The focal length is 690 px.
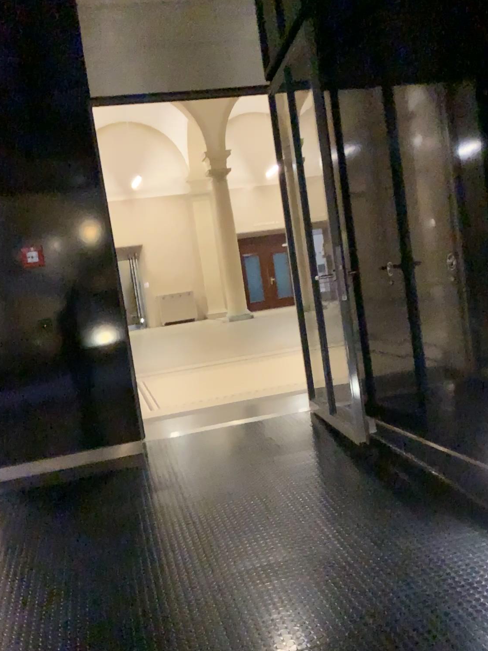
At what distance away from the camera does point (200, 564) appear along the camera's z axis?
3054 mm

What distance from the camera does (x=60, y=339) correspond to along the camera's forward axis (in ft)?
15.9

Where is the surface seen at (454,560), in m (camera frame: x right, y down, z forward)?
(0.86, 0.96, 2.80)

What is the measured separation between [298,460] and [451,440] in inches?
42.3

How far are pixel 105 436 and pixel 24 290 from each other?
1.14 metres

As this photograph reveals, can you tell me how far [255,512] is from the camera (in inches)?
140

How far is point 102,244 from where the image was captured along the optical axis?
4.82 meters

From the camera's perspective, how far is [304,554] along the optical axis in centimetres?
301

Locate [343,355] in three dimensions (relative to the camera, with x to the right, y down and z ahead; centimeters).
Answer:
(66, 20, 457)

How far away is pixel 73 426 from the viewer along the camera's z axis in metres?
4.92

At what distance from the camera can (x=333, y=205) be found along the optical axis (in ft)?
13.4

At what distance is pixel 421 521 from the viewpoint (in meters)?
3.22

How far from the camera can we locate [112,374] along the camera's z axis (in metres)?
4.93

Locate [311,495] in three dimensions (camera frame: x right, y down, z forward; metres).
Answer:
(0.36, 0.91, 3.68)

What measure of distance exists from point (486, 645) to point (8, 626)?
1823mm

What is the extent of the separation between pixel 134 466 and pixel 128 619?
5.85 ft
